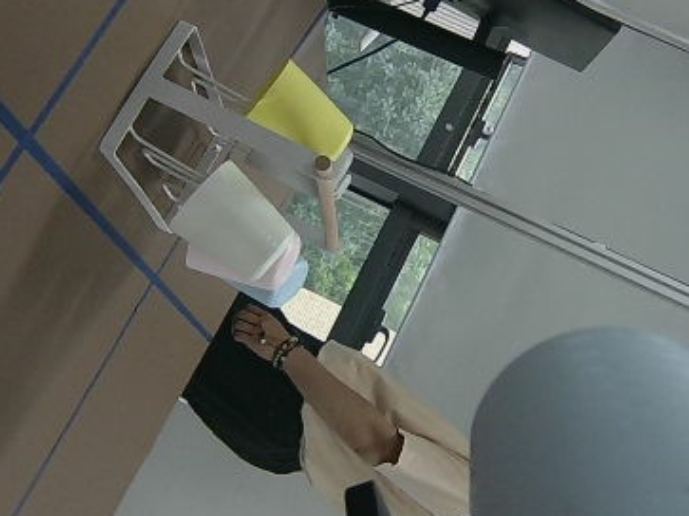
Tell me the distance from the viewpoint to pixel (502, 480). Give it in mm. approximately 204 mm
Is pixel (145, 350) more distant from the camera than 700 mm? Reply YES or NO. YES
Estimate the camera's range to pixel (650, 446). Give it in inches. approximately 7.3 in
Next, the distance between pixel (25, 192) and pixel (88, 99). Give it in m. approximately 0.082 m
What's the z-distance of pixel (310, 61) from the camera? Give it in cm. approximately 116.9 cm
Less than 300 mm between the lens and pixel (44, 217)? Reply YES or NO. NO
